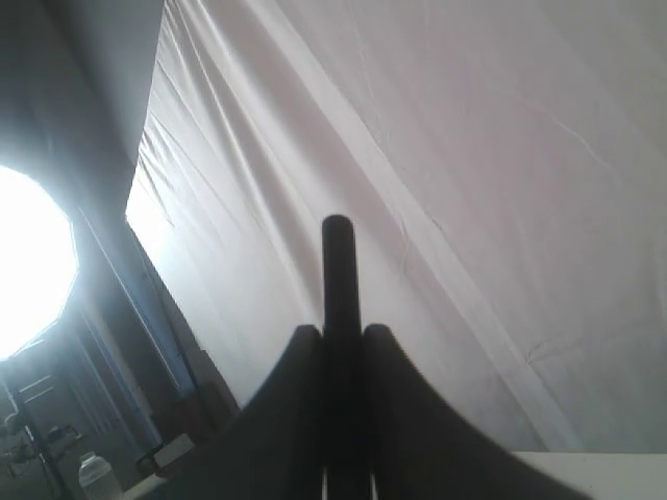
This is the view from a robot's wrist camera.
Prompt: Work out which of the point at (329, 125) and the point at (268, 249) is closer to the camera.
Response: The point at (329, 125)

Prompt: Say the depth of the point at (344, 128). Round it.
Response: 76 cm

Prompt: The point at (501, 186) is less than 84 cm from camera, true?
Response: Yes

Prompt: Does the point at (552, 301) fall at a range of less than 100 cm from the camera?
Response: Yes

